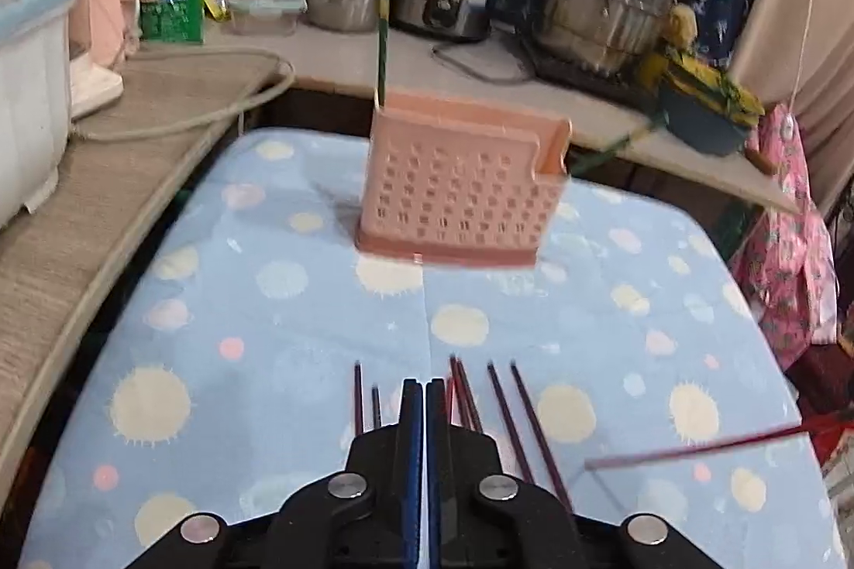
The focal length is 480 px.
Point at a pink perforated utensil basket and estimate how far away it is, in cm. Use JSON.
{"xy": [463, 179], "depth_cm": 40.7}
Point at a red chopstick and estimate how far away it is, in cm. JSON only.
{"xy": [549, 462], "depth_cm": 32.7}
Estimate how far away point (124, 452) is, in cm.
26.2
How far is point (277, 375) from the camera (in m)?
0.338
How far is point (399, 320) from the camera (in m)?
0.405
